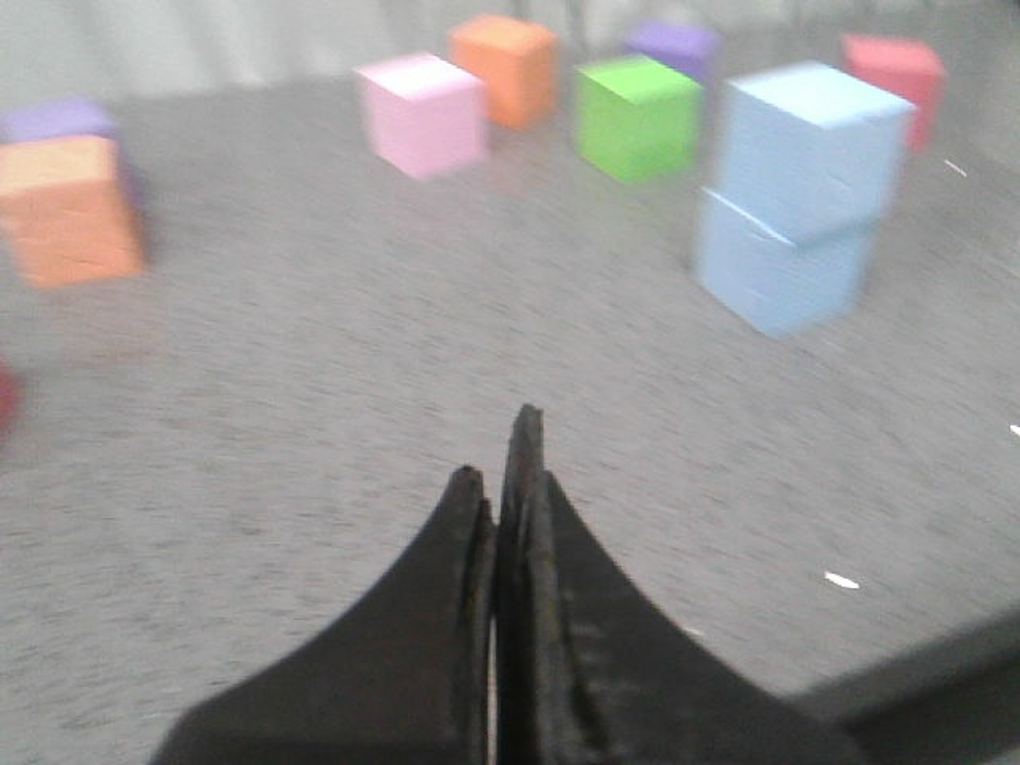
Query: what depth is the block @ (423, 104) at
Result: 542 millimeters
Query: Before I do anything, I need to know how wide the block @ (423, 104) is.
Result: 94 millimeters
